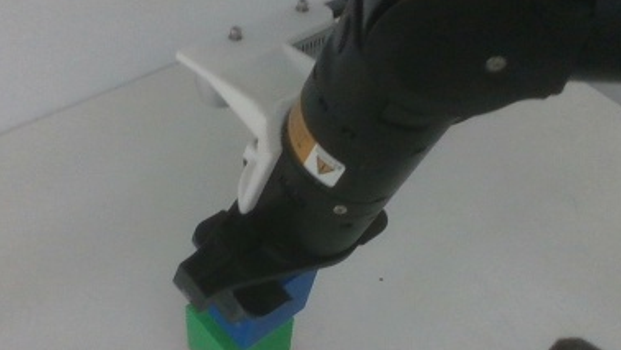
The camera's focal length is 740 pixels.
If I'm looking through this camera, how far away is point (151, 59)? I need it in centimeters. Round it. Somewhere near 80 centimeters.
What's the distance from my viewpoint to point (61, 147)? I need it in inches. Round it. It's about 29 inches away.
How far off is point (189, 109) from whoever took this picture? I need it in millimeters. I'd estimate 781 millimeters.
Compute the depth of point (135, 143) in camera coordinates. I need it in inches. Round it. Estimated at 29 inches.
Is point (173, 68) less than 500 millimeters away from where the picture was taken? No
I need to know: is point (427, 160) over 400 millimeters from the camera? Yes
